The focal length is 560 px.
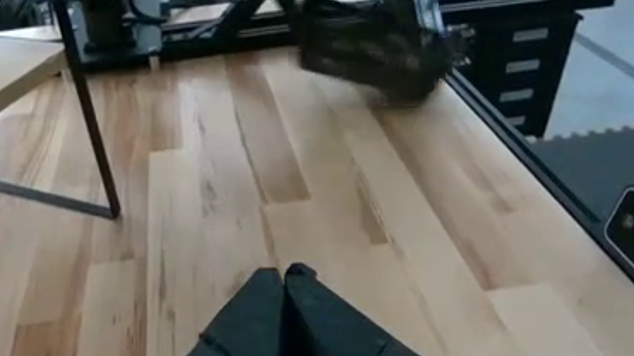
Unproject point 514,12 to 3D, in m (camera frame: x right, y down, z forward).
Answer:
(0.246, -0.209, 0.751)

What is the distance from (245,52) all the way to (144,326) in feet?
1.401

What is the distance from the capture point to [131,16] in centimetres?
64.6

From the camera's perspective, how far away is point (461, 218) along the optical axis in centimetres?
43.7

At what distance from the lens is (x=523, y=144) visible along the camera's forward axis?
51.5cm

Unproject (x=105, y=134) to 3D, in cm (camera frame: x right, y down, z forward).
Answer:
(-21.3, -4.4, 53.8)

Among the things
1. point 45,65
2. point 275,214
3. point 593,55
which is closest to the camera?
point 45,65

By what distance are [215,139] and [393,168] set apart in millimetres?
169

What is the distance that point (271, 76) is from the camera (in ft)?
2.085

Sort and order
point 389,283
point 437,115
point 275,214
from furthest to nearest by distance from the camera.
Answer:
point 437,115
point 275,214
point 389,283

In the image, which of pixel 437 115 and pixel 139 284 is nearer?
pixel 139 284

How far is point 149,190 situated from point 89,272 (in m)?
0.102

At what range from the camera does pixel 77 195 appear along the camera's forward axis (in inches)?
17.98

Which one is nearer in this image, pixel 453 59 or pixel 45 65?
pixel 45 65

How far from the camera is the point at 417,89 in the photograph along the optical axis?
57.3cm

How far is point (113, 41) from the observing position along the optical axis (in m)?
0.648

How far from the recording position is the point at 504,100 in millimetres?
808

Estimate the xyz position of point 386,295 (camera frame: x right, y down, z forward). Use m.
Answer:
(0.044, 0.077, 0.373)

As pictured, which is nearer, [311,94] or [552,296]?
[552,296]

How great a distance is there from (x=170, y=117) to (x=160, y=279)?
9.19 inches

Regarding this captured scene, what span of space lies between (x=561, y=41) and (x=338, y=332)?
797mm

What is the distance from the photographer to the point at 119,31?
0.643 m

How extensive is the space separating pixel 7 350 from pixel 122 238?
0.118 m
